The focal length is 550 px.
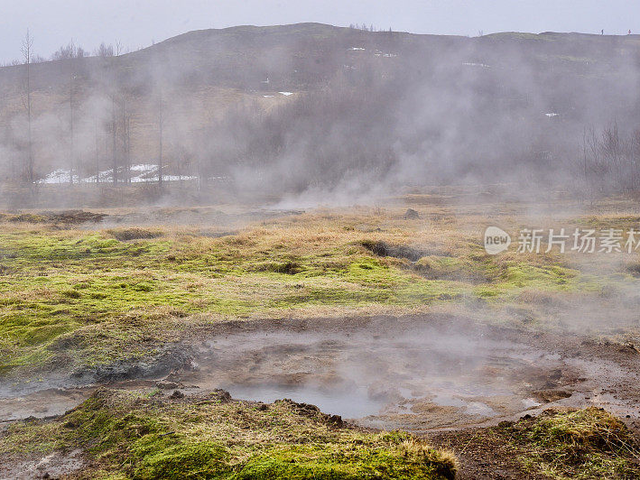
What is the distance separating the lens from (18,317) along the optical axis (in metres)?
11.0

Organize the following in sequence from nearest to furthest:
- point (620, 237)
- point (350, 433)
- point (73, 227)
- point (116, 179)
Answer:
point (350, 433) < point (620, 237) < point (73, 227) < point (116, 179)

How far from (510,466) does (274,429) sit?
2481 millimetres

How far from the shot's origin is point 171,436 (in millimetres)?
5829

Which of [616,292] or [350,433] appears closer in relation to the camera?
[350,433]

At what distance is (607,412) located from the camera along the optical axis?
21.0ft

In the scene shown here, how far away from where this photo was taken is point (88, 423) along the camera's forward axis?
21.3 feet

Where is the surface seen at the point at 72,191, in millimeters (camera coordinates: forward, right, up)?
(55552, -24963, 4874)

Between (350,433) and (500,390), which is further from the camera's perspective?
(500,390)

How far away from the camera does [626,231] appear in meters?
26.3

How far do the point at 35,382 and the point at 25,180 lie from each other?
201 feet

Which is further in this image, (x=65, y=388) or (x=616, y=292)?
(x=616, y=292)

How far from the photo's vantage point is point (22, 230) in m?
27.5

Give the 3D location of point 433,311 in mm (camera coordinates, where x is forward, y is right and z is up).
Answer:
(13039, 2705, -1707)

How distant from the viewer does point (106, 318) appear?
11.0 metres

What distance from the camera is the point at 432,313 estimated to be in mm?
12875

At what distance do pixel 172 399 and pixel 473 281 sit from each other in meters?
11.7

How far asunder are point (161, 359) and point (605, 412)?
6645 mm

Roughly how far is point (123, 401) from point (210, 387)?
159cm

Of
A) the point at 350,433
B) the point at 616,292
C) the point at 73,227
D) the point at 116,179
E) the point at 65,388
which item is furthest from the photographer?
the point at 116,179

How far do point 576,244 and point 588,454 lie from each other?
725 inches

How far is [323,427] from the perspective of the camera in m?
6.13

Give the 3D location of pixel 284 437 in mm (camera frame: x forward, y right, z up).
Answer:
(5780, -370, -2076)
